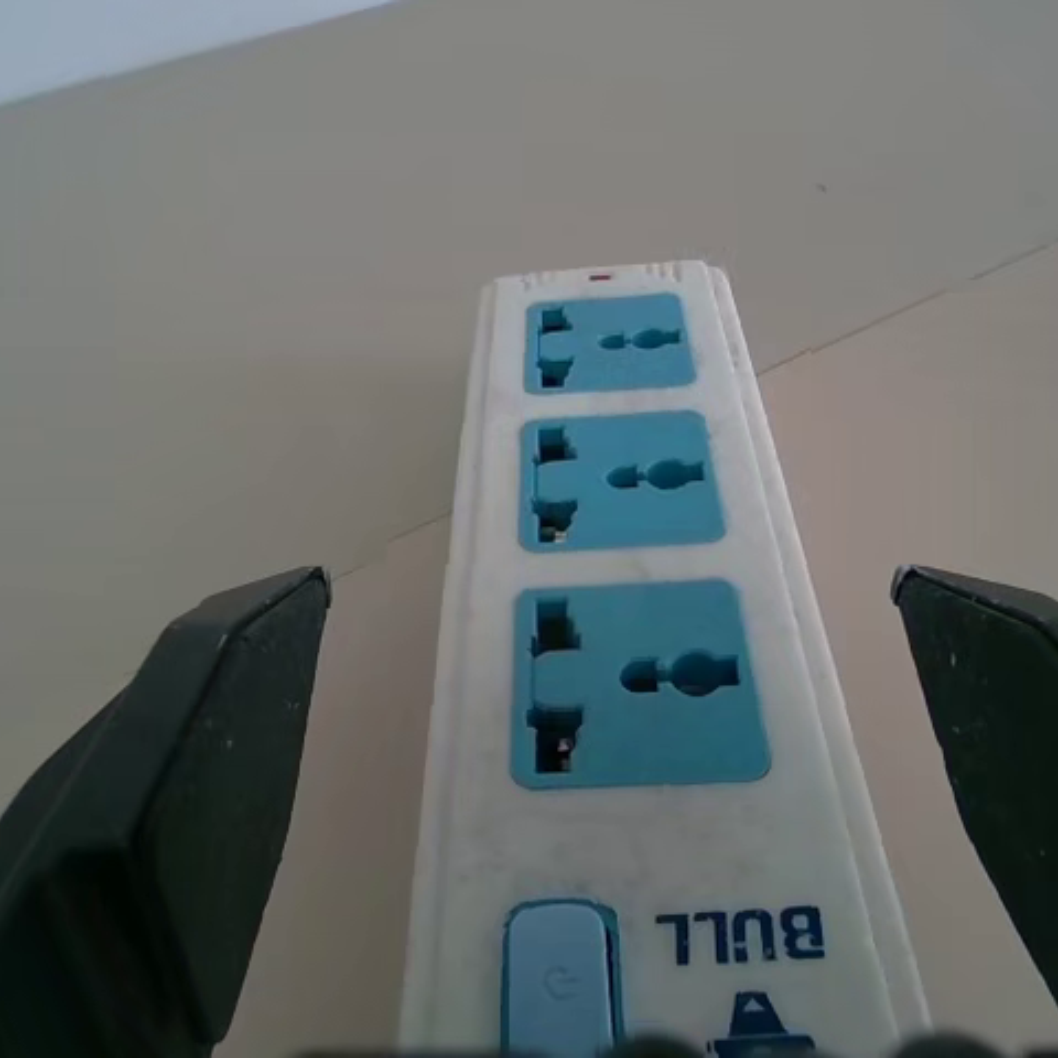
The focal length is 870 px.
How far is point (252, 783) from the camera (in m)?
0.077
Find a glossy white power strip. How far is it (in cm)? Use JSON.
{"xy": [772, 860], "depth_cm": 8.8}
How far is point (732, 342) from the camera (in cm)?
14.8
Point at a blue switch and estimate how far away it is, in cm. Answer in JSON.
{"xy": [560, 959], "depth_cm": 8.1}
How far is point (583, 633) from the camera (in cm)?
10.9
